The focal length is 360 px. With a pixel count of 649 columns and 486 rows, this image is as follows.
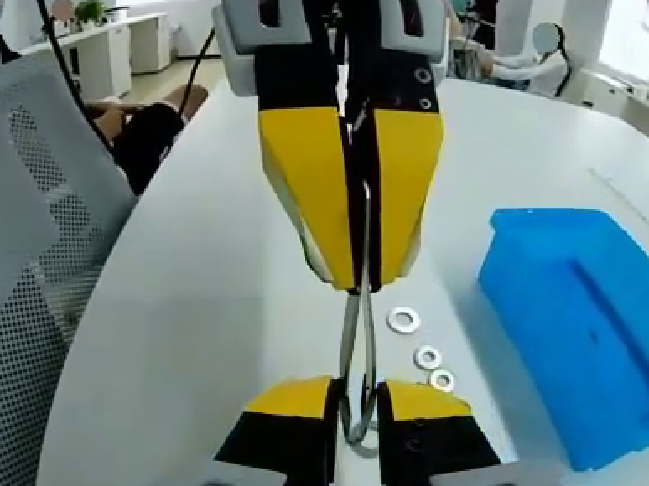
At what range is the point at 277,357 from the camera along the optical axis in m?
0.178

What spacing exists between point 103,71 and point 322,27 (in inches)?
140.42

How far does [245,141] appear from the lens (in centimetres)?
37.5

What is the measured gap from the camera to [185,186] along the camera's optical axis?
0.297m

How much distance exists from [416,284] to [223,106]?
0.387 meters

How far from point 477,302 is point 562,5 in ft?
14.453

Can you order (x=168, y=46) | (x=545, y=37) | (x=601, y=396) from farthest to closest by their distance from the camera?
(x=168, y=46) > (x=545, y=37) > (x=601, y=396)

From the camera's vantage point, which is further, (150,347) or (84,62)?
(84,62)

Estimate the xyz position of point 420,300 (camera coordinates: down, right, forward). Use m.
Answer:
(0.037, 0.059, 0.213)

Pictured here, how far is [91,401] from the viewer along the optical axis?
0.141 m

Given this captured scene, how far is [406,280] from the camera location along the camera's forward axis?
0.227 m

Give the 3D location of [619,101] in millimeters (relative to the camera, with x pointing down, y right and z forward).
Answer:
(-1184, 2487, 2056)

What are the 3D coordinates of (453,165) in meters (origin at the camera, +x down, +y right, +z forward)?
(-0.086, 0.142, 0.368)

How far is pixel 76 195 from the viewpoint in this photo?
0.773 ft

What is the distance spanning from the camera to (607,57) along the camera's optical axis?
3030 millimetres

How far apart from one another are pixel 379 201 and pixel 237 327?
0.134 meters

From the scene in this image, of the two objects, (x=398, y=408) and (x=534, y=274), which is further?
(x=534, y=274)

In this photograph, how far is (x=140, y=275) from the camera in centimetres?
21.2

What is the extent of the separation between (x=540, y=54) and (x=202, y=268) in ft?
8.493

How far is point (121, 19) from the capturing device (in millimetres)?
3140

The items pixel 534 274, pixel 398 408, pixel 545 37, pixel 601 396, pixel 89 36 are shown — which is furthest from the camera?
pixel 89 36

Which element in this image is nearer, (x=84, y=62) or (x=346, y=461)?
(x=346, y=461)

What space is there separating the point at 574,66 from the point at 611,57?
8.469 feet
